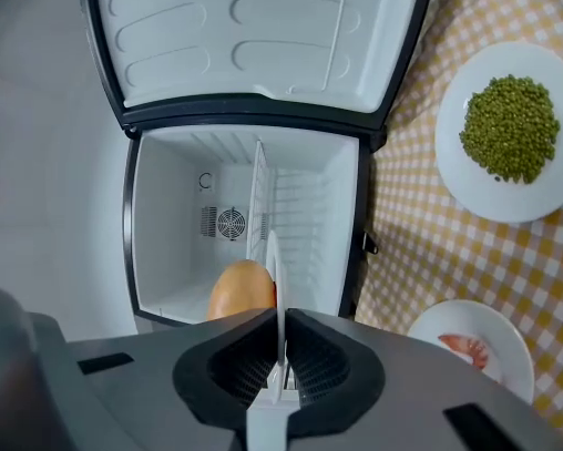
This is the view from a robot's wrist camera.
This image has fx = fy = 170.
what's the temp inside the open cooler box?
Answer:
Can't tell from the photo.
Is the spot at pixel (241, 291) or is the point at (354, 273) the farther one from the camera? Reply in plain English.
Answer:
It's the point at (354, 273).
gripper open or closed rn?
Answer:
Looks closed or nearly so.
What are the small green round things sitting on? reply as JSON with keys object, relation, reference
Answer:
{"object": "small green round things", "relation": "on", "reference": "white plate"}
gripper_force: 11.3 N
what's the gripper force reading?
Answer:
11.3 N
